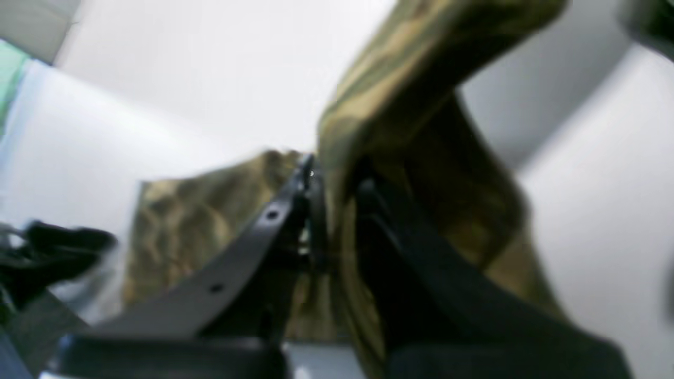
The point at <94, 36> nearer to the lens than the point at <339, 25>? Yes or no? no
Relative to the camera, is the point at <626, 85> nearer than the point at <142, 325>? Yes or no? no
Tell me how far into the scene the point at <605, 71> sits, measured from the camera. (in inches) around 8.9 inches
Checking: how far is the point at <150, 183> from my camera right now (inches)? around 14.7 inches
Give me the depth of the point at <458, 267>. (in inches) around 2.6 inches
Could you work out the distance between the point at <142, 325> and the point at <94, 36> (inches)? around 27.7 inches
